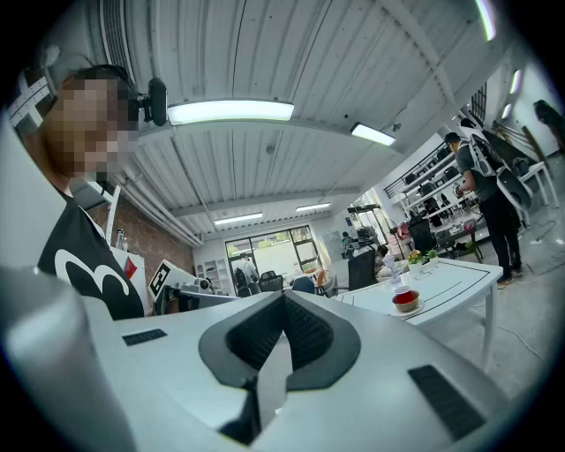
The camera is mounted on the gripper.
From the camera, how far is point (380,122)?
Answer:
Point (380,122) is at a depth of 177.8cm.
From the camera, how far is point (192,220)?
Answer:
Point (192,220) is at a depth of 317.9cm.
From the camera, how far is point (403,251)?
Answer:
Point (403,251) is at a depth of 289.2cm.
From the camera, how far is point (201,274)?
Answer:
Point (201,274) is at a depth of 358.8cm.
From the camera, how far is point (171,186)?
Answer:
Point (171,186) is at a depth of 195.6cm.
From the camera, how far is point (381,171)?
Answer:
Point (381,171) is at a depth of 338.3cm.
